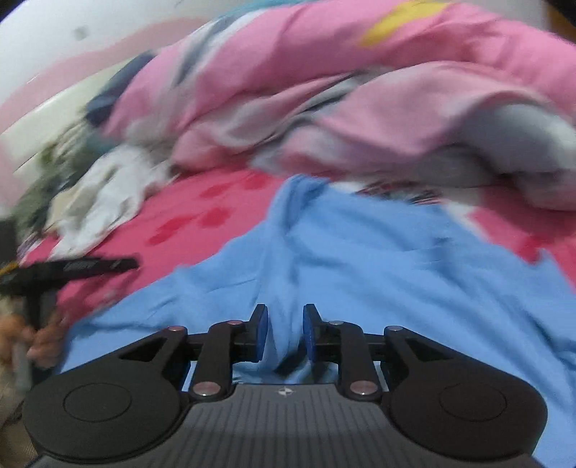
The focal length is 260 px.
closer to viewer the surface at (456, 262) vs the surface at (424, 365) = the surface at (424, 365)
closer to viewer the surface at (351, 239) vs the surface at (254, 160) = the surface at (351, 239)
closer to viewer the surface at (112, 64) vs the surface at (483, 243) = the surface at (483, 243)
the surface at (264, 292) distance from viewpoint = 23 cm
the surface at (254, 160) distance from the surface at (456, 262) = 35 cm
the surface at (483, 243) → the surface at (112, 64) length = 152 cm
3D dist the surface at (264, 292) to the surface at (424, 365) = 18 cm
